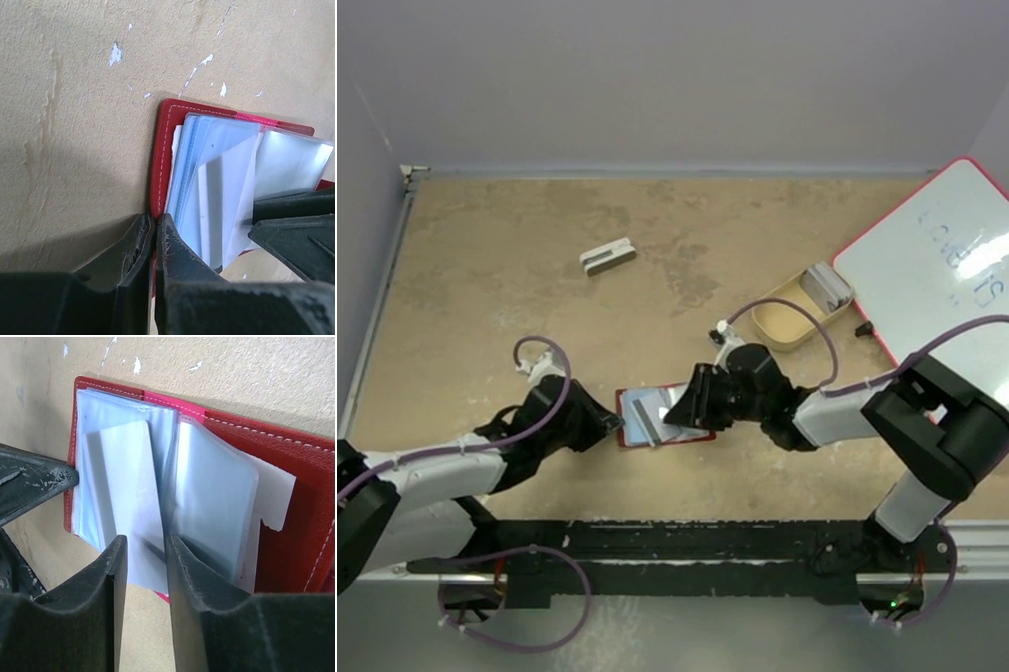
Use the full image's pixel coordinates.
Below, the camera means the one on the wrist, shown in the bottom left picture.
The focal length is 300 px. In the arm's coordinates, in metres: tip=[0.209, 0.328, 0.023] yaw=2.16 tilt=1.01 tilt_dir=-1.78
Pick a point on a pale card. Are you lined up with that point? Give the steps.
Pale card: pixel (126, 483)
Going straight down, the gripper lands at: (146, 540)
Error right in the picture: about -0.013 m
Error up in the picture: about 0.028 m
Picture right, in the arm's axes = (cos(yaw), sin(yaw)) = (cos(2.16), sin(2.16)) = (-0.556, 0.831)
Picture up, in the arm's axes = (-sin(yaw), cos(yaw)) = (-0.831, -0.556)
Move = error right * picture right + error up * picture up = -0.013 * (-0.556, 0.831) + 0.028 * (-0.831, -0.556) = (-0.016, -0.026) m
Target = tip + move = (0.209, 0.328) + (-0.016, -0.026) = (0.193, 0.302) m
Distance to move = sqrt((-0.016)^2 + (-0.026)^2) = 0.031 m
Lined up (within 0.02 m)? 0.031 >= 0.02, so no
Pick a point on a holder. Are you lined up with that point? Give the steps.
Holder: pixel (322, 498)
Going straight down, the gripper lands at: (146, 540)
Error right in the picture: about 0.073 m
Error up in the picture: about 0.032 m
Picture right, in the arm's axes = (cos(yaw), sin(yaw)) = (cos(2.16), sin(2.16)) = (-0.556, 0.831)
Picture up, in the arm's axes = (-sin(yaw), cos(yaw)) = (-0.831, -0.556)
Move = error right * picture right + error up * picture up = 0.073 * (-0.556, 0.831) + 0.032 * (-0.831, -0.556) = (-0.067, 0.043) m
Target = tip + move = (0.209, 0.328) + (-0.067, 0.043) = (0.142, 0.371) m
Distance to move = sqrt((-0.067)^2 + 0.043^2) = 0.080 m
Lined up (within 0.02 m)? 0.080 >= 0.02, so no
